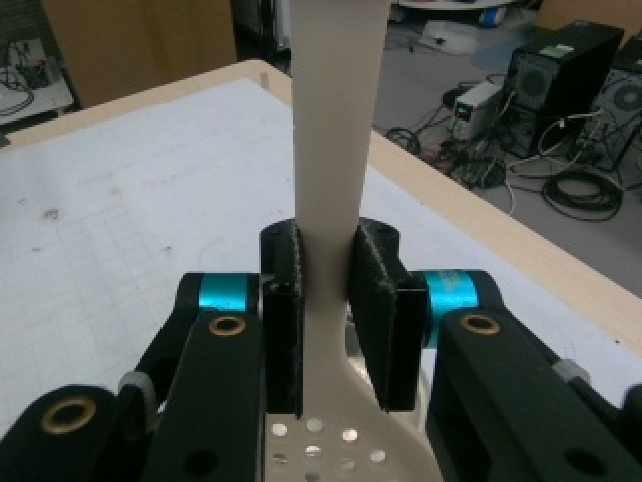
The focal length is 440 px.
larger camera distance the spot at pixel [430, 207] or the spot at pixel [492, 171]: the spot at pixel [492, 171]
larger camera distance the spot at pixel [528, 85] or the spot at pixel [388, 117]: the spot at pixel [388, 117]
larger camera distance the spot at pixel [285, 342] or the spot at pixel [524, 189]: the spot at pixel [524, 189]
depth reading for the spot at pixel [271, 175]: 0.50 m
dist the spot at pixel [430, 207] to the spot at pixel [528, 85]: 1.23 m
